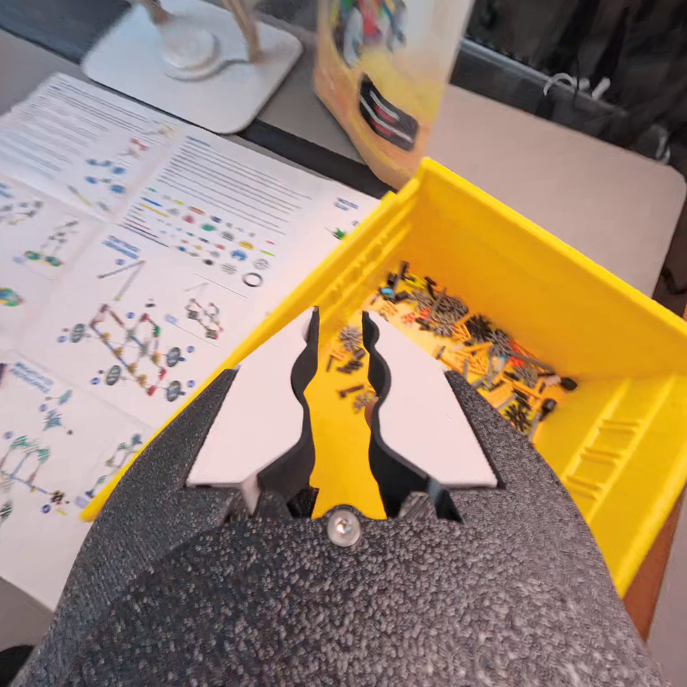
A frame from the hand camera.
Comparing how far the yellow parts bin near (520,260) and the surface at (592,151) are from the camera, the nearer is the yellow parts bin near (520,260).
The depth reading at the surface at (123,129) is 32.5 centimeters.
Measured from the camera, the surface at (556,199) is 29.5 centimeters away.
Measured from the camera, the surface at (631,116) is 114.0 centimeters away.
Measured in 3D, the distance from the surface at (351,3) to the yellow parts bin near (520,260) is 23.5 centimeters.
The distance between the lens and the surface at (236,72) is 34.0 centimeters.
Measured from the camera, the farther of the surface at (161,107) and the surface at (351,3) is the surface at (161,107).
